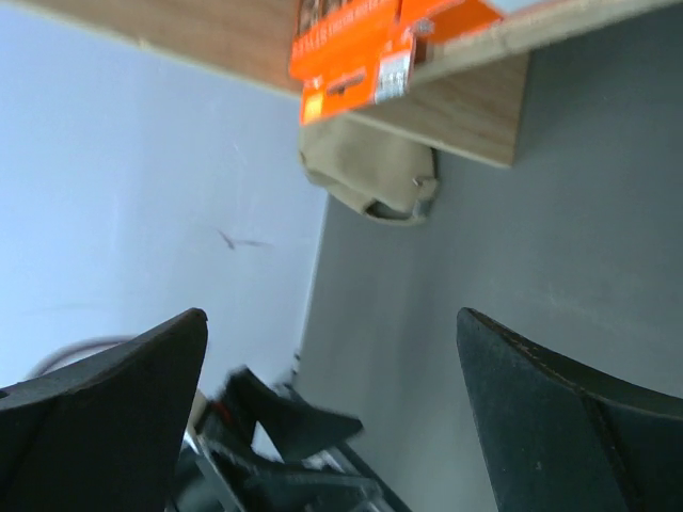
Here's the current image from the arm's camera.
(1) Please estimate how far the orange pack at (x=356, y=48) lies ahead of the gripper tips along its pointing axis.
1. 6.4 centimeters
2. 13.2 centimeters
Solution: 2
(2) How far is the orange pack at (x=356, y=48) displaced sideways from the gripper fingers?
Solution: right: 1.2 centimeters
